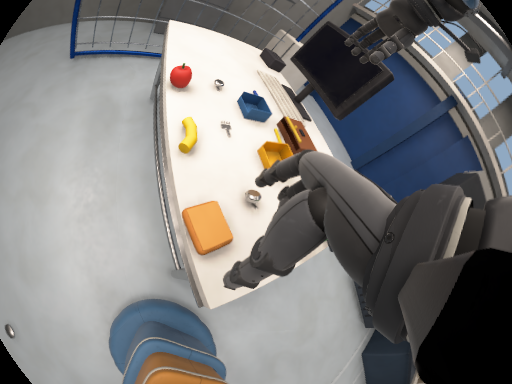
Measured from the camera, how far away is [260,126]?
63.5 centimetres

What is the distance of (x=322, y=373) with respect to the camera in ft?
3.269

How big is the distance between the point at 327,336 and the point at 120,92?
300.0 centimetres

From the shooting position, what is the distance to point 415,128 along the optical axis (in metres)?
2.164

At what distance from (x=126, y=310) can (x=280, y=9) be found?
484.6 cm

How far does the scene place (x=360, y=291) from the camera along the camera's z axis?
1617mm

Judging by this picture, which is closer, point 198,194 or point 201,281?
point 201,281

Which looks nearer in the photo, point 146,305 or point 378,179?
point 146,305

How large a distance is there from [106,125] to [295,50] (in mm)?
2375

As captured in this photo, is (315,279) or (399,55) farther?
(399,55)

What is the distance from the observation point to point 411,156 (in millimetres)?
2422

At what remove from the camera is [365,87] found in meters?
0.600

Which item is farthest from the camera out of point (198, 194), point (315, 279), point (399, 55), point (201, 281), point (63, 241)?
point (399, 55)

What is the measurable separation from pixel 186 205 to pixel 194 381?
18.81 inches

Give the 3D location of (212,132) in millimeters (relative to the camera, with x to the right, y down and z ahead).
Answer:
(-126, -173, 486)

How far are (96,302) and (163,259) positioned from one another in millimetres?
504

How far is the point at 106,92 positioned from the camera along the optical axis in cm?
99.5

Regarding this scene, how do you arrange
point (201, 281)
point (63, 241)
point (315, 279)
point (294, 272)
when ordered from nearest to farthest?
point (201, 281)
point (63, 241)
point (294, 272)
point (315, 279)

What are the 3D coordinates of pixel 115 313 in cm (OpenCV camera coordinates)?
(-74.7, 64.6, 57.4)

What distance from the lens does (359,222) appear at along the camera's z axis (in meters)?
0.057

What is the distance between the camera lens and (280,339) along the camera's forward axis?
1015mm

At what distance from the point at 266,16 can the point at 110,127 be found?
12.339 feet

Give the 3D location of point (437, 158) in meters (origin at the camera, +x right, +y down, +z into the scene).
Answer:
(3.234, -0.597, 1.939)
